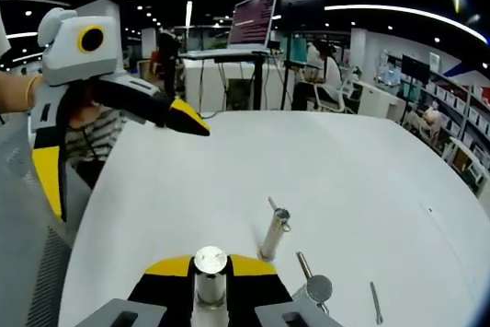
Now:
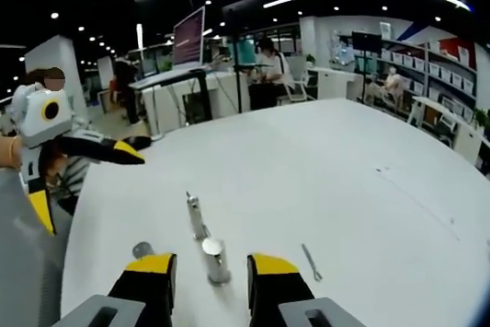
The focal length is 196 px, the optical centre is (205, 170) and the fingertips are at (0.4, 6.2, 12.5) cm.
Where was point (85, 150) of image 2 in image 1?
[128, 103]
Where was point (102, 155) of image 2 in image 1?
[151, 113]
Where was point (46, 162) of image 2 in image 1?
[70, 110]
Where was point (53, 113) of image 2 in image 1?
[94, 44]
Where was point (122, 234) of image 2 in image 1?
[147, 222]
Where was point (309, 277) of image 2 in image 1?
[371, 317]
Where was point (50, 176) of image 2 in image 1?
[72, 128]
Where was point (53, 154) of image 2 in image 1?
[83, 101]
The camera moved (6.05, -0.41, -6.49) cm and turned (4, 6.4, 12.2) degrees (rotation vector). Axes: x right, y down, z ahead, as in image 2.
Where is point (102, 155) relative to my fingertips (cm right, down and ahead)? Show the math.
Same point in image 1: (151, 113)
Lens distortion: too large to triangulate
Estimated depth ~ 23.9 cm
Right of the camera ~ -14.1 cm
Down from the camera ~ -2.0 cm
From the fingertips = (right, down, depth) - fingertips = (-14.1, -2.0, 23.9) - (0.4, 6.2, 12.5) = (-14.5, -8.2, 11.4) cm
Between the fingers? no
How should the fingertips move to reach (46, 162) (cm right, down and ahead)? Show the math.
Same point in image 1: (70, 110)
Lens distortion: too large to triangulate
Estimated depth ~ 21.0 cm
Right of the camera ~ -22.8 cm
Down from the camera ~ -1.1 cm
From the fingertips = (right, down, depth) - fingertips = (-22.8, -1.1, 21.0) - (0.4, 6.2, 12.5) = (-23.2, -7.3, 8.5) cm
Between the fingers? no
